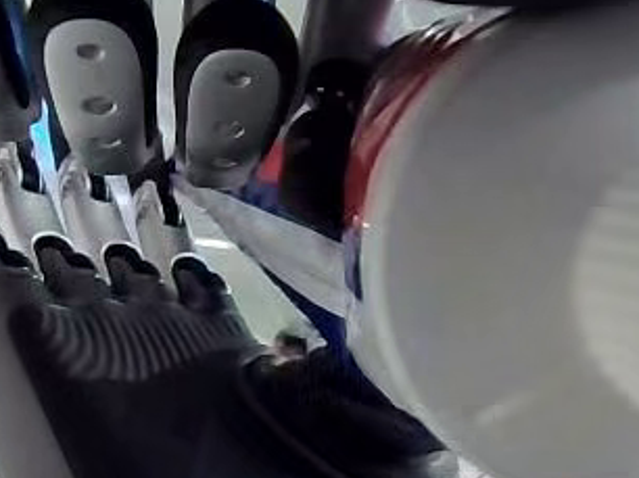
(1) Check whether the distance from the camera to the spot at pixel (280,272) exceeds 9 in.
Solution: No
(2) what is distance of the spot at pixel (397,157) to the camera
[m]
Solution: Approximately 0.068 m
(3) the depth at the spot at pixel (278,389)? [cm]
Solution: Approximately 12.3 cm
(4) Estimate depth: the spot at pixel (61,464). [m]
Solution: Approximately 0.113 m
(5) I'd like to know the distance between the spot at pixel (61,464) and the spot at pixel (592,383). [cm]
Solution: Approximately 9.0 cm
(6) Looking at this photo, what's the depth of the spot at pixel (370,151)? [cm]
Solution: Approximately 8.1 cm
